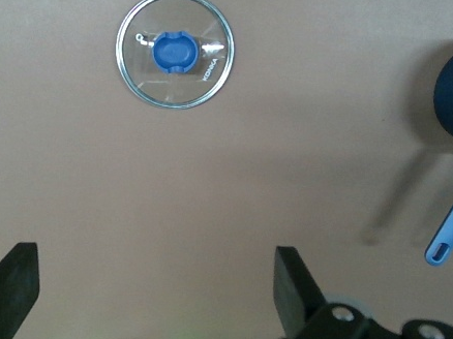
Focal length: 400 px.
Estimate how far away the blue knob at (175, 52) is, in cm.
54.8
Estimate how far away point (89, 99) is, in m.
0.613
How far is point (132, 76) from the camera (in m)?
0.607
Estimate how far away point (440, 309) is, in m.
0.681
